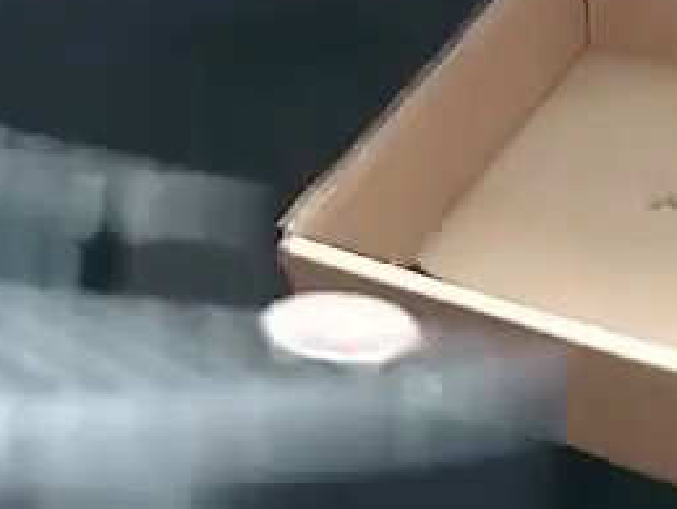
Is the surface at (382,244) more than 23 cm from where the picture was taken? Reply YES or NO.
YES

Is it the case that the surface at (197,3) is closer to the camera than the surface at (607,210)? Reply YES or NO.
NO

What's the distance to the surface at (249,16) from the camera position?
About 46.9 cm.

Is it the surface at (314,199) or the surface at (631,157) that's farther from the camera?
The farther one is the surface at (631,157).

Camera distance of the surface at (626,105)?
36.5 cm or so.

